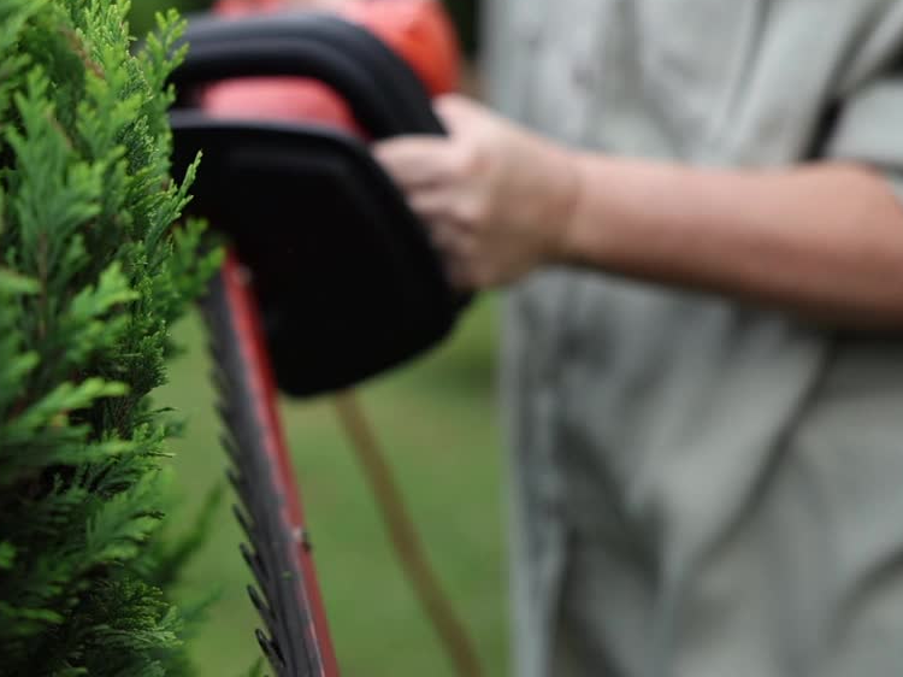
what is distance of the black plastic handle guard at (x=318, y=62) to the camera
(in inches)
~51.1in
